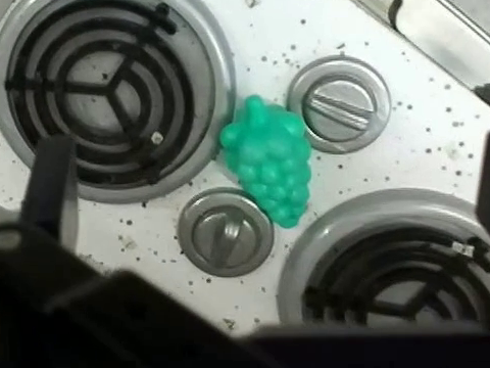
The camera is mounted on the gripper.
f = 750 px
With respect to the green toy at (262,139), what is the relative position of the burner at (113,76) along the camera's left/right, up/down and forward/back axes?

left 7.6 centimetres, up 3.1 centimetres, forward 3.2 centimetres

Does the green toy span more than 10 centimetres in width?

no

